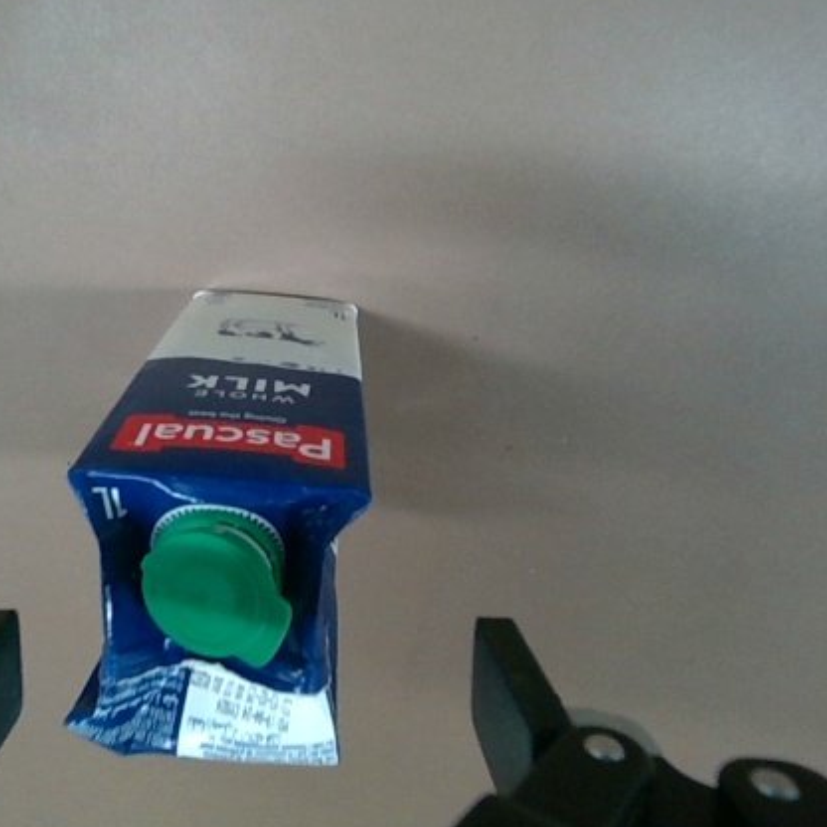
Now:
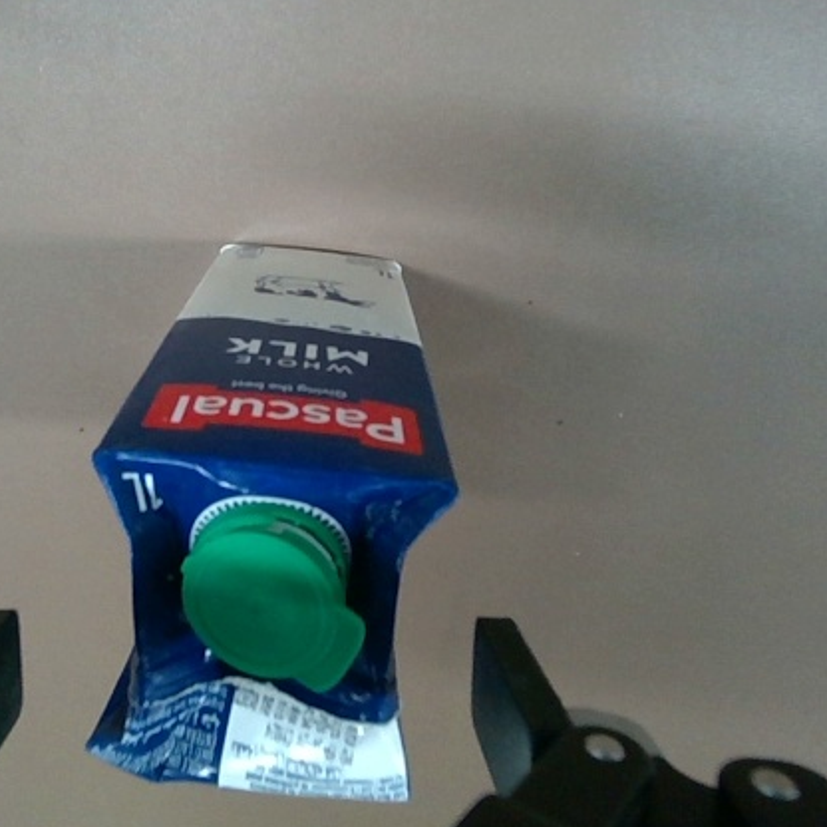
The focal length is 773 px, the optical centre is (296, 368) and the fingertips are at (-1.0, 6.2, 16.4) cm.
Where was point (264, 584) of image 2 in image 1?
[209, 578]
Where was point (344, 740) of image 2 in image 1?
[281, 711]
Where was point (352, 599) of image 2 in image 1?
[285, 589]
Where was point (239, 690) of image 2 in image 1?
[194, 673]
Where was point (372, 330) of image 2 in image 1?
[317, 366]
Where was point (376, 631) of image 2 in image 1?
[306, 616]
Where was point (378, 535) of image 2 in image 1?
[307, 536]
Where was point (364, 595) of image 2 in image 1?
[295, 586]
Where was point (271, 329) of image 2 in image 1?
[228, 366]
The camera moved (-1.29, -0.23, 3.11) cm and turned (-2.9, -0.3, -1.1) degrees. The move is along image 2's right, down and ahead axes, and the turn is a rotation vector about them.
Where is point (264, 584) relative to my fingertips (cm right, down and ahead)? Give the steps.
In image 1: (209, 578)
Lens distortion: small
Without the rotation = (209, 578) rotated by (2.9, 0.3, 1.1) degrees = (211, 535)
Parallax in x = 211 - 264 = -53 px
Pixels from centre = 211 - 296 = -85 px
Depth = (focal length * move right - pixels from centre * move ahead) / parallax = (773 * (-1.29) - (-85) * 3.11) / (-53) = (-997.17 - (-264.35)) / (-53) = -732.82 / (-53) = 13.8 cm
Right of the camera = (x - centre x) * depth / focal length = (264 - 296) * 13.8 / 773 = -0.6 cm
Down from the camera = (y - centre y) * depth / focal length = (584 - 368) * 13.8 / 773 = 3.9 cm
From the fingertips = (right, down, depth) - fingertips = (-0.6, 3.9, 13.8) - (-1.0, 6.2, 16.4) = (0.4, -2.3, -2.6) cm
Between the fingers? no
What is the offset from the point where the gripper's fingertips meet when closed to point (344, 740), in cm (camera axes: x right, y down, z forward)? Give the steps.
In image 1: (281, 711)
Lens distortion: small
Without the rotation = (281, 711) rotated by (2.9, 0.3, 1.1) degrees = (279, 665)
Parallax in y = 665 - 740 = -75 px
Pixels from centre = 665 - 368 = 297 px
Depth = (focal length * move down - pixels from centre * move ahead) / parallax = (773 * (-0.23) - 297 * 3.11) / (-75) = (-177.79 - 923.67) / (-75) = -1101.46 / (-75) = 14.7 cm
Right of the camera = (x - centre x) * depth / focal length = (344 - 296) * 14.7 / 773 = 0.9 cm
Down from the camera = (y - centre y) * depth / focal length = (740 - 368) * 14.7 / 773 = 7.1 cm
From the fingertips = (right, down, depth) - fingertips = (0.9, 7.1, 14.7) - (-1.0, 6.2, 16.4) = (1.9, 0.9, -1.7) cm
Between the fingers? yes
